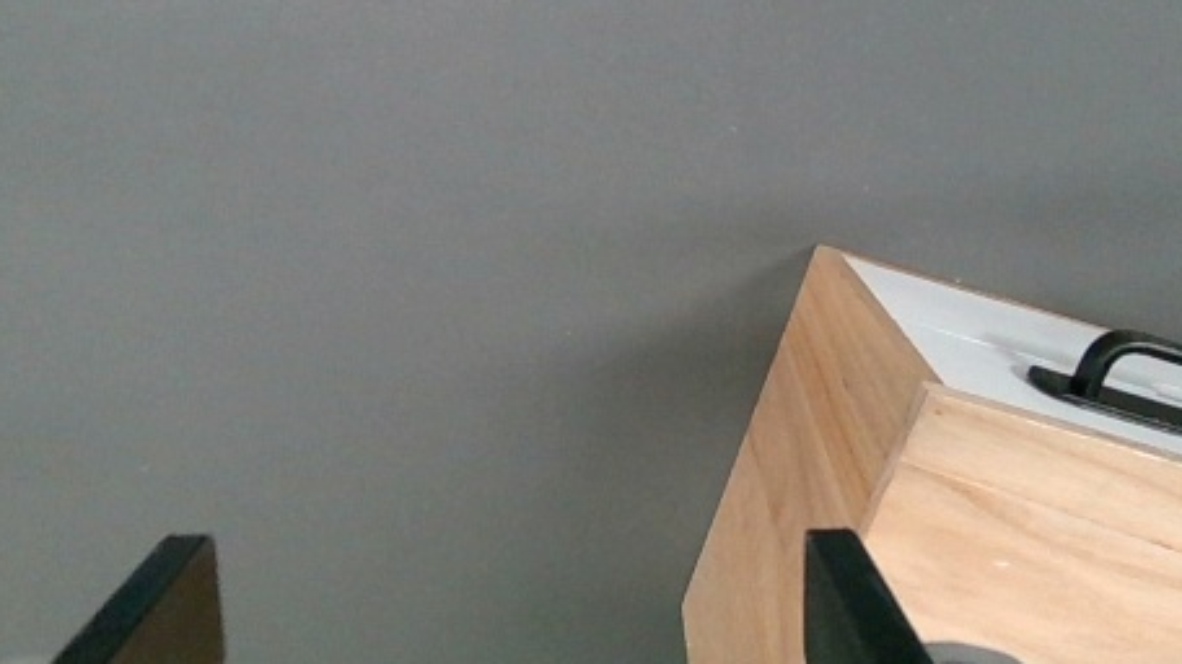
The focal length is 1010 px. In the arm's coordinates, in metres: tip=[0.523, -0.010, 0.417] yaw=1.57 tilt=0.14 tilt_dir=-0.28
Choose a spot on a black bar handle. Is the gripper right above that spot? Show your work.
Black bar handle: at (1121, 343)
Where the gripper would land: (587, 165)
Offset right in the picture: about 0.232 m
Offset up in the picture: about -0.054 m
Picture right, in the arm's axes = (cos(yaw), sin(yaw)) = (cos(1.57), sin(1.57)) = (0.001, 1.000)
Picture up, in the arm's axes = (-sin(yaw), cos(yaw)) = (-1.000, 0.001)
Move = offset right * picture right + offset up * picture up = 0.232 * (0.001, 1.000) + (-0.054) * (-1.000, 0.001) = (0.054, 0.232) m
New position = tip + move = (0.523, -0.010) + (0.054, 0.232) = (0.577, 0.222) m
Distance to move = sqrt(0.054^2 + 0.232^2) = 0.238 m
Lined up (within 0.02 m)? 0.238 >= 0.02, so no
